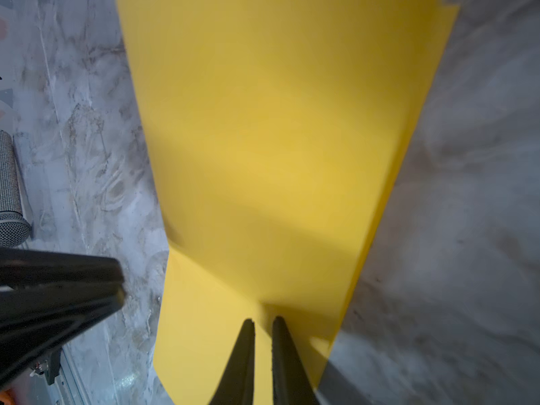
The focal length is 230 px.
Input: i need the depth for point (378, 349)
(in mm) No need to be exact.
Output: roughly 76 mm
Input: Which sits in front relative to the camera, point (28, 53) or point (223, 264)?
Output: point (223, 264)
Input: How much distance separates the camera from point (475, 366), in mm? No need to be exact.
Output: roughly 62 mm
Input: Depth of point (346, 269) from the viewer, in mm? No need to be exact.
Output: roughly 78 mm
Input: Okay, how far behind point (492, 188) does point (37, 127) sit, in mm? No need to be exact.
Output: roughly 254 mm
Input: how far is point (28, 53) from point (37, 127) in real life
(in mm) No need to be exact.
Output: roughly 105 mm
